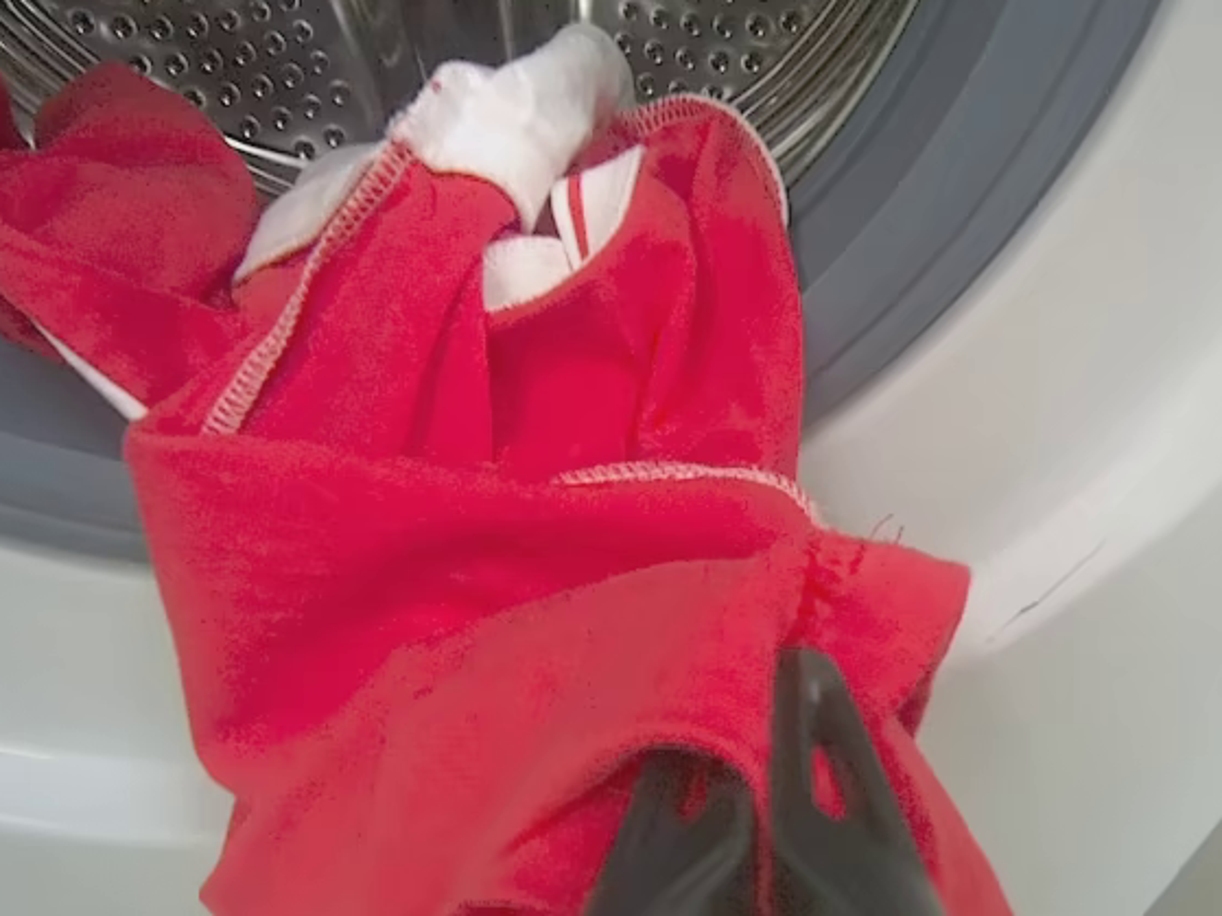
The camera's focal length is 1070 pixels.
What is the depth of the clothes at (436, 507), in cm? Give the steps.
Physical size ≈ 12.4 cm
Edges: (175, 644), (801, 318)
Size in pixels = √((801 − 175)² + (644 − 318)²) = 706 px
Distance = focal length × physical size / size in pixels = 1070 × 12.4 / 706 = 18.8 cm
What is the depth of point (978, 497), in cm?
25.9
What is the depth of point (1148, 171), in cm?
21.2
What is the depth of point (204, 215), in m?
0.258
